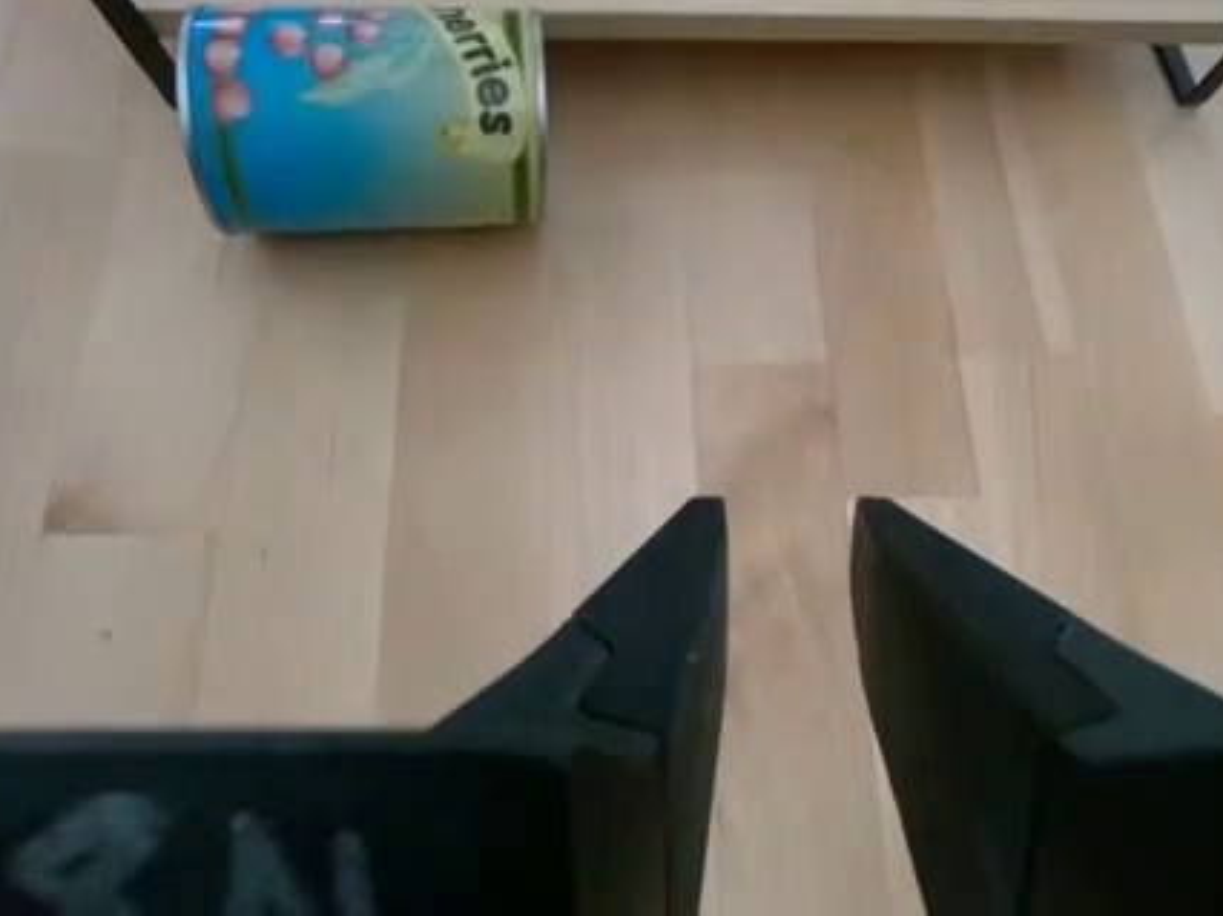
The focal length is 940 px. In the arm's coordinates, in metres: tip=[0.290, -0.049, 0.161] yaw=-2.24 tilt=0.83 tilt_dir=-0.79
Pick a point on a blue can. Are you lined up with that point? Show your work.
Blue can: pixel (366, 78)
Spot straight below the gripper: (666, 743)
Gap right in the picture ≈ -0.095 m
Gap up in the picture ≈ 0.165 m
Picture right, in the arm's axes = (cos(yaw), sin(yaw)) = (cos(-2.24), sin(-2.24)) = (-0.620, -0.784)
Picture up, in the arm's axes = (-sin(yaw), cos(yaw)) = (0.784, -0.620)
Move = gap right × picture right + gap up × picture up = -0.095 × (-0.620, -0.784) + 0.165 × (0.784, -0.620) = (0.188, -0.028) m
Goal = tip + move = (0.290, -0.049) + (0.188, -0.028) = (0.478, -0.077) m
Length of the move = √(0.188² + (-0.028)²) = 0.190 m
Lined up (within 0.02 m)? 0.190 ≥ 0.02, so no
